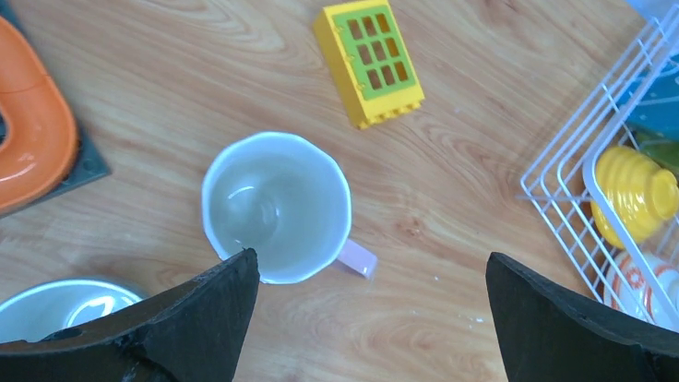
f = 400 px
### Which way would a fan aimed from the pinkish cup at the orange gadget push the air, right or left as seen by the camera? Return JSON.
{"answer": "left"}

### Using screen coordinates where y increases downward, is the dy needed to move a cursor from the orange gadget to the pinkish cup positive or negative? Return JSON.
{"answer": "positive"}

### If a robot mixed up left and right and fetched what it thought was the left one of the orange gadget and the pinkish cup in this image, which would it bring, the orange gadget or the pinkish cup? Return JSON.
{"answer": "the pinkish cup"}

